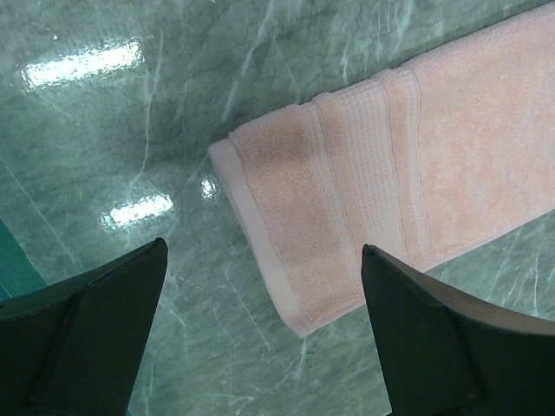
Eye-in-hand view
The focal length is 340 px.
The depth offset of the point at 545,114 relative to the point at 16,275 is 58 mm.
The image puts the point at 43,76 at a depth of 176 mm.
From the viewpoint of this photo, the point at 455,252 is 295 mm away.
